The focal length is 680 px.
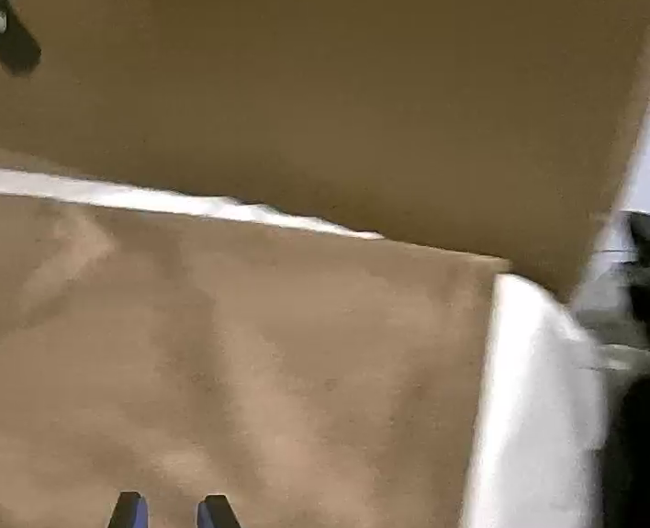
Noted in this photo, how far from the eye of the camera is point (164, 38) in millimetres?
328

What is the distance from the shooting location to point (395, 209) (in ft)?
1.116

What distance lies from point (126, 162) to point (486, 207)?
0.205m

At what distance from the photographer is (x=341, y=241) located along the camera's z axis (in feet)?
0.951

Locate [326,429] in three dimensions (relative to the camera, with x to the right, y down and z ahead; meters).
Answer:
(0.001, 0.055, 0.224)

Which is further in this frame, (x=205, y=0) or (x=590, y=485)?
(x=205, y=0)

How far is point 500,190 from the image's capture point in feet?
1.017

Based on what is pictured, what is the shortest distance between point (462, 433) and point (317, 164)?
0.541 ft

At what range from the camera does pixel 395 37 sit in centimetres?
28.5

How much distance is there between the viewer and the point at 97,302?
0.261 m

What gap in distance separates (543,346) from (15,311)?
0.212 metres

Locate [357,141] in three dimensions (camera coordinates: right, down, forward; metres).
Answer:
(0.017, -0.059, 0.325)

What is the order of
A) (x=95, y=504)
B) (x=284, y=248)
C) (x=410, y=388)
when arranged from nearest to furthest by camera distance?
1. (x=95, y=504)
2. (x=410, y=388)
3. (x=284, y=248)

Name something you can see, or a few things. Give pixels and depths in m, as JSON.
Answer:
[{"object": "cardboard box", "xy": [284, 28], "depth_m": 0.302}, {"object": "brown shirt", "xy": [25, 368], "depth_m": 0.228}]

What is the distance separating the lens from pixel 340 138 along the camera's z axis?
32.7 cm

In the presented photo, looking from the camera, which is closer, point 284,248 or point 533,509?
point 533,509

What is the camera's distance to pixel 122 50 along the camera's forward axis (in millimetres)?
345

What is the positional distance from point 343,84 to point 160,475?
19.4 cm
